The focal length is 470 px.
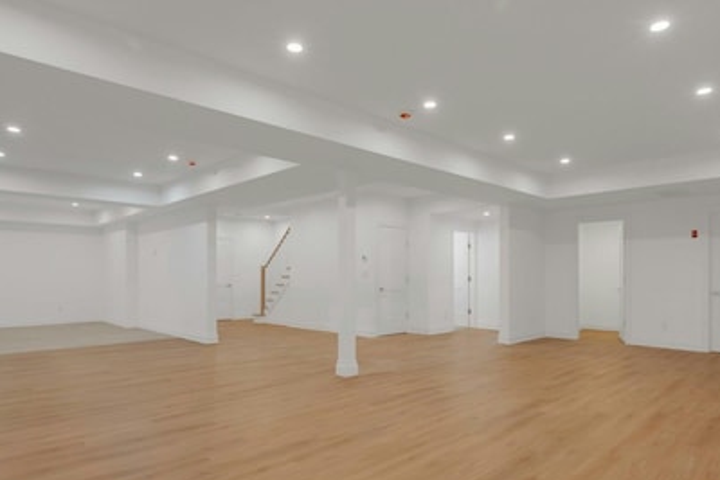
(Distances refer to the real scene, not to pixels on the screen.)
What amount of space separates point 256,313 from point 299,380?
8.68m

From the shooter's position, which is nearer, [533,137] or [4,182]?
[533,137]

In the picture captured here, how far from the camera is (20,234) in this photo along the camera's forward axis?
12866mm

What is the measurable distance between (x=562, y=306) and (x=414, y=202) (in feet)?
12.7

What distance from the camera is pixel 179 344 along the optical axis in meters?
9.27

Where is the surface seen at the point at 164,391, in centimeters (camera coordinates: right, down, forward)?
(-224, 177, 537)

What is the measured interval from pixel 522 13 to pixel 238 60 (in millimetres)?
2276

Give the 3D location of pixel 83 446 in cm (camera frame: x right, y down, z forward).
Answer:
(-213, 161, 357)

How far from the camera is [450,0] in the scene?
3300 mm

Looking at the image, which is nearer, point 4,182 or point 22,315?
point 4,182

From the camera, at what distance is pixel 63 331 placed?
11.4m

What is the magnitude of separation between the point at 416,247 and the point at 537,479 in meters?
7.92

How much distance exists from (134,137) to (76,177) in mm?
3450

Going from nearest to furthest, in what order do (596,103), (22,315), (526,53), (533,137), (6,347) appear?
(526,53)
(596,103)
(533,137)
(6,347)
(22,315)

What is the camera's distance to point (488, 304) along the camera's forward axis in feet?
37.9

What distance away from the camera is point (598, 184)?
25.6 feet

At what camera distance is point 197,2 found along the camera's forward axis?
3.38 metres

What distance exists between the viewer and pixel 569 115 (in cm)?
541

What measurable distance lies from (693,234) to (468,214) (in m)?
4.46

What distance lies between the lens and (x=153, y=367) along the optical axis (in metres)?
6.86

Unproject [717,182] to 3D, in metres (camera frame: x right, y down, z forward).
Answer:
(5.19, -0.80, 6.81)

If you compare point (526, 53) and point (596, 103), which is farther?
point (596, 103)

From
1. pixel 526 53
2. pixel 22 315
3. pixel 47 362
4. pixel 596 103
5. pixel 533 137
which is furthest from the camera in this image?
pixel 22 315
